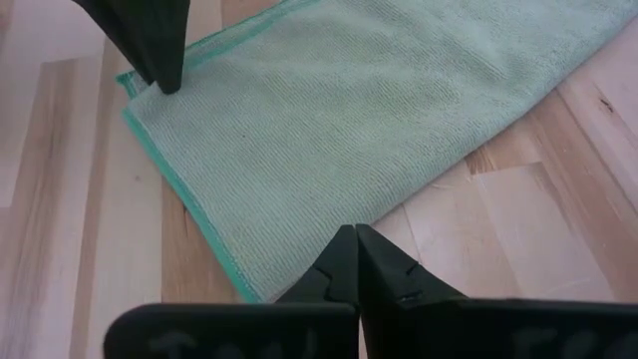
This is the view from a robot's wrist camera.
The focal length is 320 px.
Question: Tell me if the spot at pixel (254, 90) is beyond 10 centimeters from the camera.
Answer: Yes

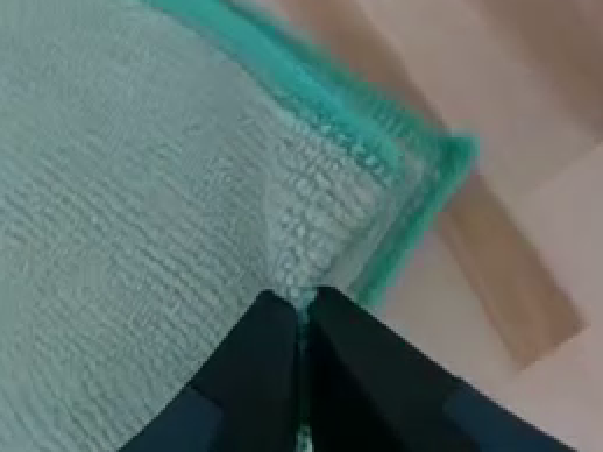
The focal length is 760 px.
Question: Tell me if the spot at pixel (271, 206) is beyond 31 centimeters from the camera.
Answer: No

